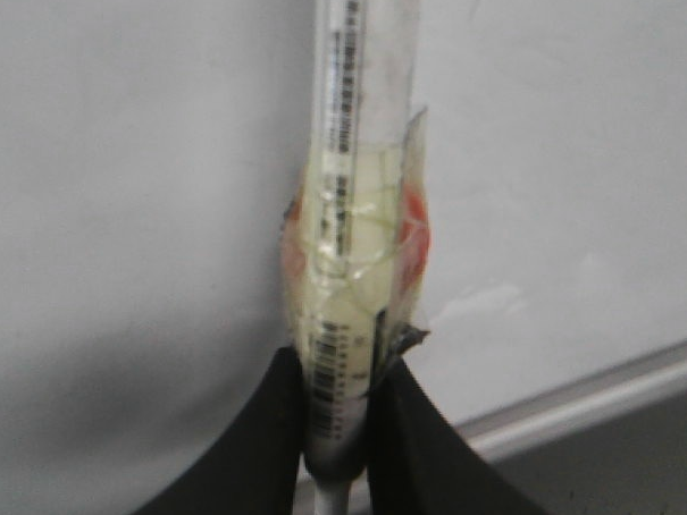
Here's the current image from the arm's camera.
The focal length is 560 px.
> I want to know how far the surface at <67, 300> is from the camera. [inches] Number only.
5.2
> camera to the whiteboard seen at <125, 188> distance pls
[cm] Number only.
12.2
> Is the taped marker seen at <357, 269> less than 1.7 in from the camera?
No
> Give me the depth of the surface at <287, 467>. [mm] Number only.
74
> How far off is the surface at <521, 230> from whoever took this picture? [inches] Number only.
5.9
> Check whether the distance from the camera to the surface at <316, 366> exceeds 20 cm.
No
